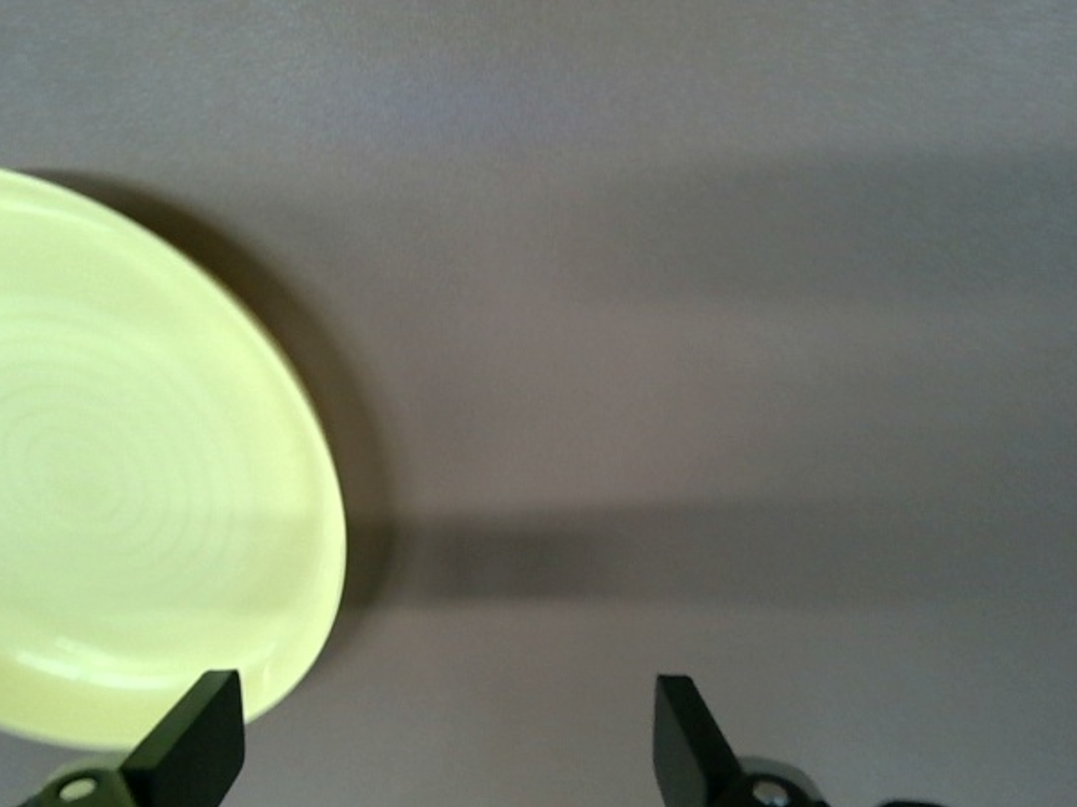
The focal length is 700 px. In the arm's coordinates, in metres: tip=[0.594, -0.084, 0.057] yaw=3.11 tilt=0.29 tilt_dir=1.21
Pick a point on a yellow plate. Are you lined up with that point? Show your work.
Yellow plate: at (133, 520)
Going straight down, the gripper lands at: (481, 568)
Error right in the picture: about -0.108 m
Error up in the picture: about 0.014 m
Picture right, in the arm's axes = (cos(yaw), sin(yaw)) = (cos(3.11), sin(3.11)) = (-1.000, 0.032)
Picture up, in the arm's axes = (-sin(yaw), cos(yaw)) = (-0.032, -1.000)
Move = error right * picture right + error up * picture up = -0.108 * (-1.000, 0.032) + 0.014 * (-0.032, -1.000) = (0.108, -0.017) m
New position = tip + move = (0.594, -0.084) + (0.108, -0.017) = (0.702, -0.101) m
Length of the move = sqrt(0.108^2 + (-0.017)^2) = 0.109 m
Lined up (within 0.02 m)? 0.109 >= 0.02, so no
